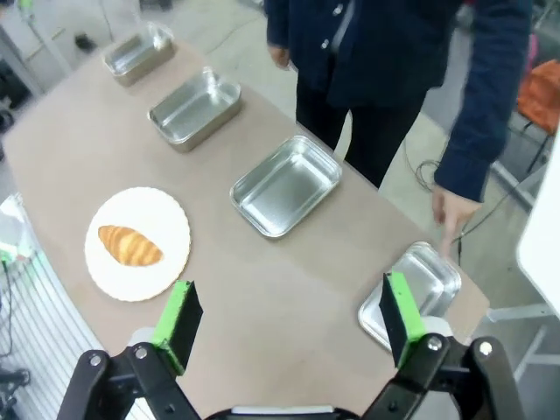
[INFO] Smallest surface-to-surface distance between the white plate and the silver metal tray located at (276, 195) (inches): 4
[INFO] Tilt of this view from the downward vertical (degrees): 20
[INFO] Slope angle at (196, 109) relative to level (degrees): 2
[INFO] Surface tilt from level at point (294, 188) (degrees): 2
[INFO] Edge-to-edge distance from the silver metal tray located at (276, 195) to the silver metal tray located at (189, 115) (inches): 5
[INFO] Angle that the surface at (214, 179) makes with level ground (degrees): 0
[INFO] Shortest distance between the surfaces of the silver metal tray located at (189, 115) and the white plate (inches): 3
